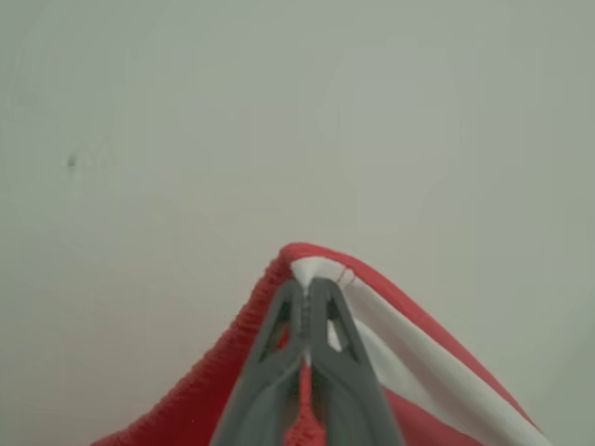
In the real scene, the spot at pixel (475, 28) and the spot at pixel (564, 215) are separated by 202 millimetres, point to point.
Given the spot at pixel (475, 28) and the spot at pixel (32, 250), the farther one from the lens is the spot at pixel (475, 28).
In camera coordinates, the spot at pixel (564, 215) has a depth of 446 millimetres.
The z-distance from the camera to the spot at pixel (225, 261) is 363 millimetres.
